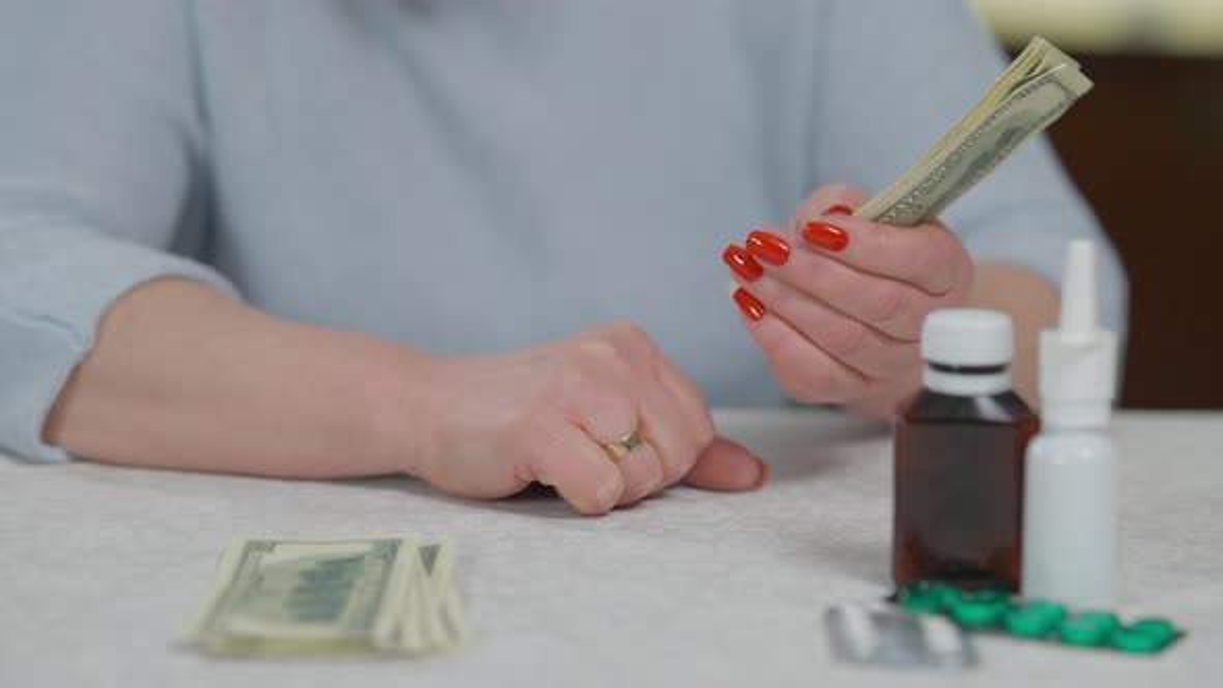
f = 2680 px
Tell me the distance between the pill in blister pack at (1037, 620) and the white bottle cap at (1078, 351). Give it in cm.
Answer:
8.1 centimeters.
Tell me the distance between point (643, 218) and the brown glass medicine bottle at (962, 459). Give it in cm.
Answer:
39.6 centimeters.
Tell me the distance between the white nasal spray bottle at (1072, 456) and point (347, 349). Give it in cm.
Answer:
31.8 centimeters.
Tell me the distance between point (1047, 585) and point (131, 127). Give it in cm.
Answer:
46.7 centimeters.
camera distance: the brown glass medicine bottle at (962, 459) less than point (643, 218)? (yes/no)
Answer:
Yes.
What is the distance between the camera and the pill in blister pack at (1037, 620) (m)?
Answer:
0.789 meters.
